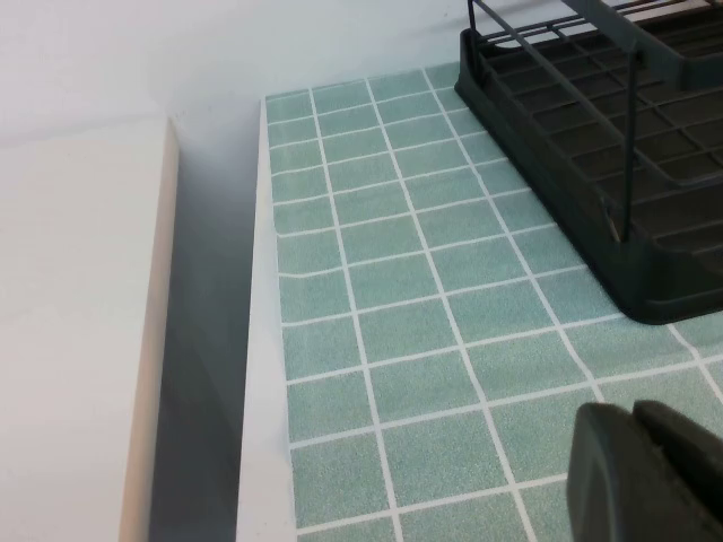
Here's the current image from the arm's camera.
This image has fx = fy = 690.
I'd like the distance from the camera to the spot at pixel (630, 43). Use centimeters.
27.7 centimeters
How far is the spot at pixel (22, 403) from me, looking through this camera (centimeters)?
36.4 centimeters
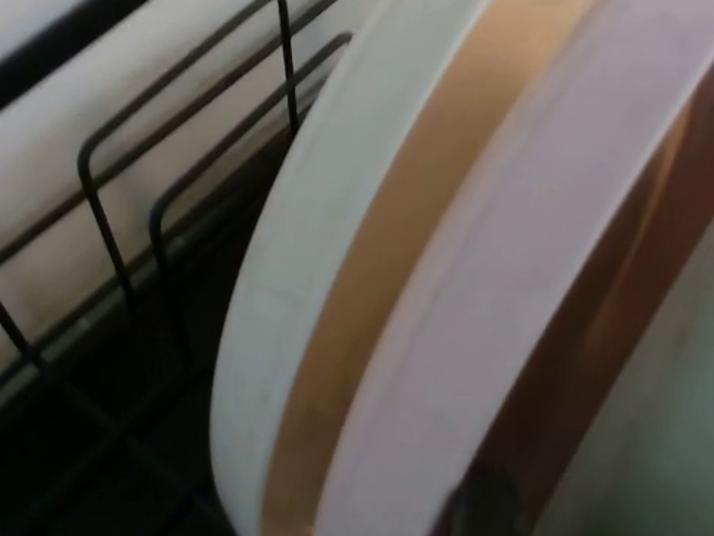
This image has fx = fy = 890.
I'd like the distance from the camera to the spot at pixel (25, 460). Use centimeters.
30.1 centimeters
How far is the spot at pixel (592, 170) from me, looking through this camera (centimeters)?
10.1 centimeters
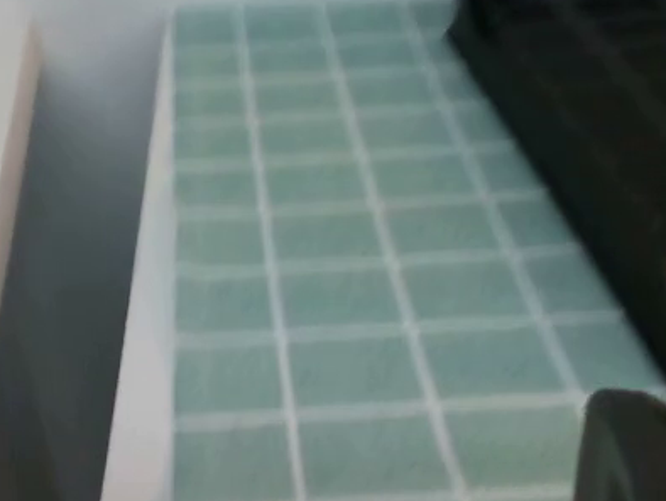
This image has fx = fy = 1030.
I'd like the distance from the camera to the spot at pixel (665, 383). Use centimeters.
36.8 centimeters
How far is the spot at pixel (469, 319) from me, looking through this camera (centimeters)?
39.4 centimeters
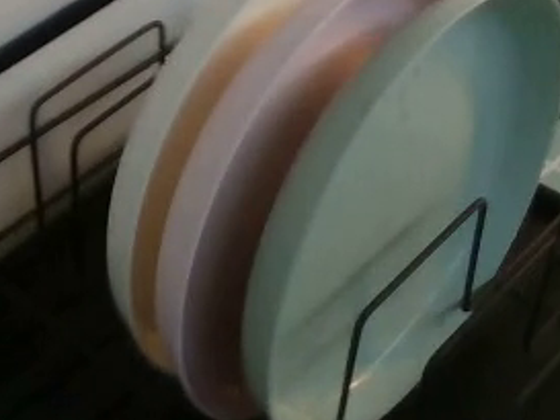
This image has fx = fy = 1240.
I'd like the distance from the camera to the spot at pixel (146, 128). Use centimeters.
43.8 centimeters
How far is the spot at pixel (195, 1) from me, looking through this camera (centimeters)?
62.7 centimeters
